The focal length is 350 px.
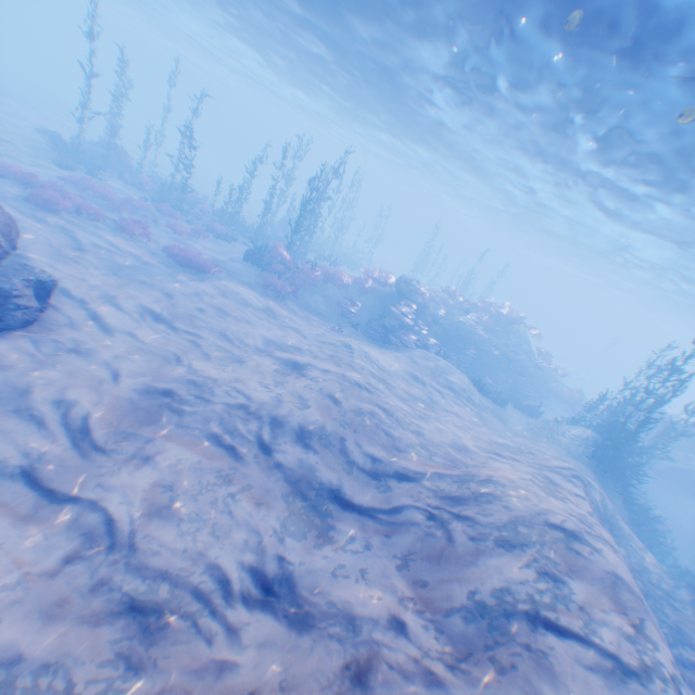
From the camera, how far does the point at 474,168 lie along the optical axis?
29.6m

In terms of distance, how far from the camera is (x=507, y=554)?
5648 millimetres

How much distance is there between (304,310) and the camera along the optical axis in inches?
728

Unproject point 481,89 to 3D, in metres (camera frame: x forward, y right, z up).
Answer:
(15.62, 6.03, 11.60)

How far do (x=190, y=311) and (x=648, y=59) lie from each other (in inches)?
610

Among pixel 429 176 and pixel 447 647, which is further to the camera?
pixel 429 176

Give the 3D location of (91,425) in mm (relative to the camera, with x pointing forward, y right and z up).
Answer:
(6750, -4968, -1508)

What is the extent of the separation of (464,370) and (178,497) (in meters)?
19.4

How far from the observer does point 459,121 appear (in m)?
20.7

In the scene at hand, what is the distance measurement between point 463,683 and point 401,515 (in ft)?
9.91

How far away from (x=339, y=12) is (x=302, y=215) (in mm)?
8984

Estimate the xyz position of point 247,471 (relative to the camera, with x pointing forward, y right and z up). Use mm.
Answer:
(7051, -2038, -2523)

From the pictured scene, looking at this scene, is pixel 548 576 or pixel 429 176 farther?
pixel 429 176

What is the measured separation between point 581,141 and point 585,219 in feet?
45.1

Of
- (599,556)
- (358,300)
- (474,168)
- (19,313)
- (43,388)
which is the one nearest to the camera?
(599,556)

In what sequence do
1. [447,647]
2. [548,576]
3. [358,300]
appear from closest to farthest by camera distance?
[447,647], [548,576], [358,300]

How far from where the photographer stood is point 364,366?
13.3 meters

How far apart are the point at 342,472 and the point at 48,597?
5.04m

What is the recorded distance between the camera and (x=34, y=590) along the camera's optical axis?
170 inches

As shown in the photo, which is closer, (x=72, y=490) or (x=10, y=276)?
(x=72, y=490)

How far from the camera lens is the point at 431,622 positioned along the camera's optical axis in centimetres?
491

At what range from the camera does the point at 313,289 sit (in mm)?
19906

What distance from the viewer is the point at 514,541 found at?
5.86 m
